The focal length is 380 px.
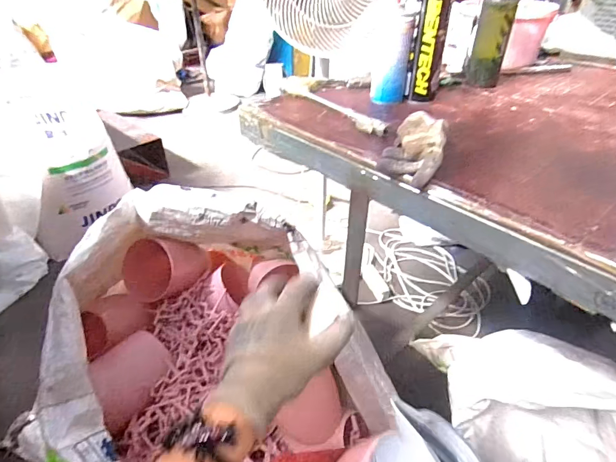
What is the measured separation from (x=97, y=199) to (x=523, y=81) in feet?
4.73

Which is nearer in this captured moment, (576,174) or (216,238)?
(576,174)

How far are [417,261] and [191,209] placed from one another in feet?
3.00

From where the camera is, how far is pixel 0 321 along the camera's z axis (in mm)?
1285

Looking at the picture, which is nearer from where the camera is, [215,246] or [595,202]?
[595,202]

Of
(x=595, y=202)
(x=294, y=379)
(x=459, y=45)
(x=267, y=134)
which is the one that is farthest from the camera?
(x=459, y=45)

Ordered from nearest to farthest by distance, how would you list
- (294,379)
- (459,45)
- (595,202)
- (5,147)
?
(294,379) < (595,202) < (459,45) < (5,147)

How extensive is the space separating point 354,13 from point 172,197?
580 mm

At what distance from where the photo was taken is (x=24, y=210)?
4.188ft

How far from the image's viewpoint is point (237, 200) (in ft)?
2.55

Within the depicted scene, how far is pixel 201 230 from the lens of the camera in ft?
2.84

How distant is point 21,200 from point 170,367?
0.93m

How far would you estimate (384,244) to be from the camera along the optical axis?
59.66 inches

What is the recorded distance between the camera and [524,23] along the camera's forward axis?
887mm

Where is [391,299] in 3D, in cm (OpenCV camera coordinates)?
(27.7, 22.8, 128.1)

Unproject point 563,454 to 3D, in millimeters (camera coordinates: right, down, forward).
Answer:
(548, 480, 826)

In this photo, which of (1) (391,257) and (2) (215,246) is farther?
(1) (391,257)

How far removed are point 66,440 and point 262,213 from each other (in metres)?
0.46

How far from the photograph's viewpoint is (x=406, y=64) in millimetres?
735

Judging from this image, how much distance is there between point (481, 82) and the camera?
0.84m

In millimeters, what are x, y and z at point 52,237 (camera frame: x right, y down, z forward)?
(-922, 22, 1394)

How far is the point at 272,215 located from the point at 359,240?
18.0 cm

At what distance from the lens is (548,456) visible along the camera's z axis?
801mm
